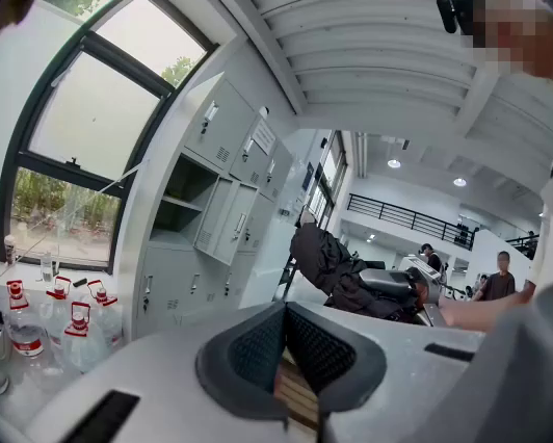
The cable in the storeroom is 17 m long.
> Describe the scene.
A wide-angle view shows a bright indoor space with a white ceiling, a dark-framed window and a bank of grey metal lockers. Clear plastic bottles with red tops stand by the window, and a dark, bulky item sits near the middle. A few people are on the right, below an upper level with a black railing.
> Straight-line distance, pixel (x=219, y=341) to the point located at (x=326, y=265)? Report lengths in centimetres. Format: JSON
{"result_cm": 19.6}
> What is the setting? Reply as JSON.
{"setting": "indoor room with a high white ceiling and an upper level"}
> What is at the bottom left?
Several large clear plastic bottles with red caps and handles.
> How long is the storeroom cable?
17 m
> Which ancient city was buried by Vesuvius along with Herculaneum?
Pompeii
